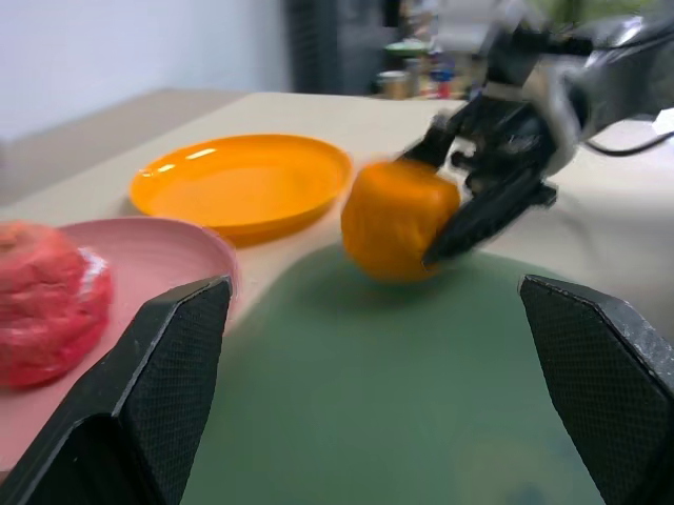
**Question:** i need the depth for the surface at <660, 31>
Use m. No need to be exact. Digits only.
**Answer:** 0.24

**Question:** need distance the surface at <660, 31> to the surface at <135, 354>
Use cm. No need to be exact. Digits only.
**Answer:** 31

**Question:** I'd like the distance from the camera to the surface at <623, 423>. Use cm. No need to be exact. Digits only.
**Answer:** 7

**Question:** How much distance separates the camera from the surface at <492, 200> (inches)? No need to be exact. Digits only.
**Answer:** 8

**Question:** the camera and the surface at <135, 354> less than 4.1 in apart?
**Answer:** yes

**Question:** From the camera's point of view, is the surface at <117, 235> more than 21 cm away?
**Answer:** yes

